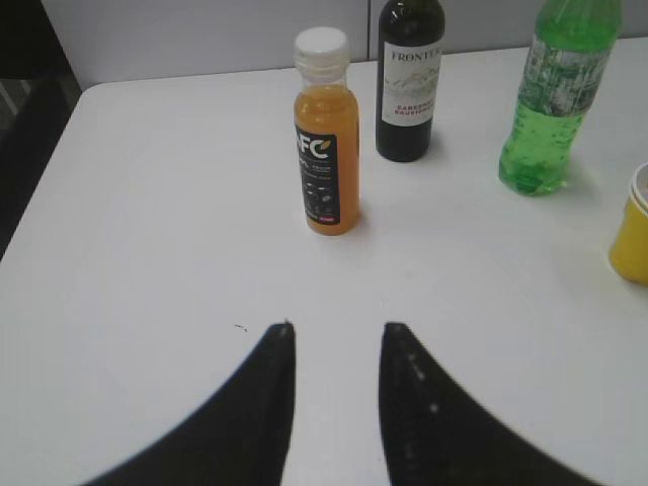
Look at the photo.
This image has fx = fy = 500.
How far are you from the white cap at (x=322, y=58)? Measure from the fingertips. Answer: About 26.7 centimeters from the white cap at (x=322, y=58).
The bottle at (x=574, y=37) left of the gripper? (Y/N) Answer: N.
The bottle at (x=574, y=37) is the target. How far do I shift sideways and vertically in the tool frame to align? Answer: It's 17.7 centimeters right and 7.5 centimeters up in the gripper's frame.
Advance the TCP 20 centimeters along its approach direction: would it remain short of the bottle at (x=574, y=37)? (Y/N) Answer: Y.
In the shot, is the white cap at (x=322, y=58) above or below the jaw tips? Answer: The white cap at (x=322, y=58) appears above the jaw tips in the shot.
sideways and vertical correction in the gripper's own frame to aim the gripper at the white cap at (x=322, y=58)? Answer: Move 0.7 centimeters left and 6.2 centimeters up.
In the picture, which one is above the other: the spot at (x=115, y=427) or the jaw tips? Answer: In the picture, the jaw tips are above the spot at (x=115, y=427).
